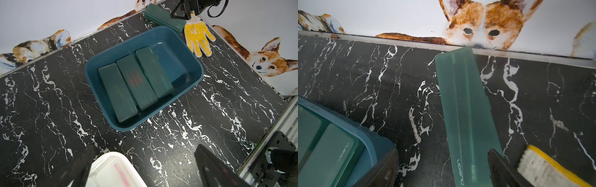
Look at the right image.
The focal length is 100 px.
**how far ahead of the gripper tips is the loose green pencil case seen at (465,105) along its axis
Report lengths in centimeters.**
around 7.4 centimeters

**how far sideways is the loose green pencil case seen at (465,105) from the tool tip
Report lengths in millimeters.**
34 millimeters right

